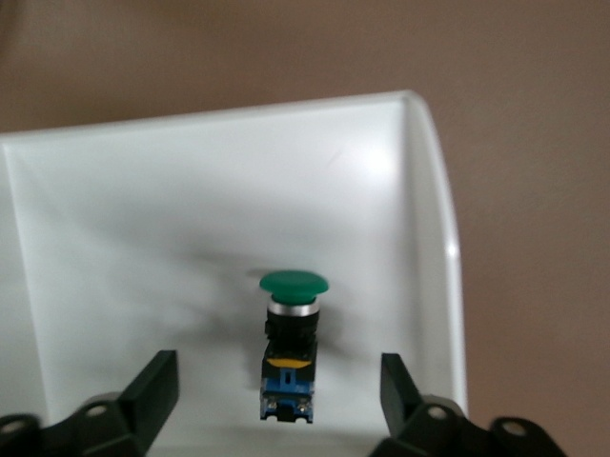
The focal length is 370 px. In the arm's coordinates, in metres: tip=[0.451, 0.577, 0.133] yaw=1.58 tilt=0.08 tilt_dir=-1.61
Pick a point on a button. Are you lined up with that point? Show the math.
Button: at (291, 333)
Spot straight below the gripper: (293, 328)
Error right in the image ≈ -0.001 m
Error up in the image ≈ -0.003 m
Image right, in the arm's axes = (cos(yaw), sin(yaw)) = (cos(1.58), sin(1.58)) = (-0.009, 1.000)
Image up, in the arm's axes = (-sin(yaw), cos(yaw)) = (-1.000, -0.009)
Move = error right × image right + error up × image up = -0.001 × (-0.009, 1.000) + (-0.003) × (-1.000, -0.009) = (0.003, -0.001) m
New position = tip + move = (0.451, 0.577) + (0.003, -0.001) = (0.454, 0.576) m
Distance to move = √(0.003² + (-0.001)²) = 0.003 m
Lined up (within 0.02 m)? 0.003 < 0.02, so yes
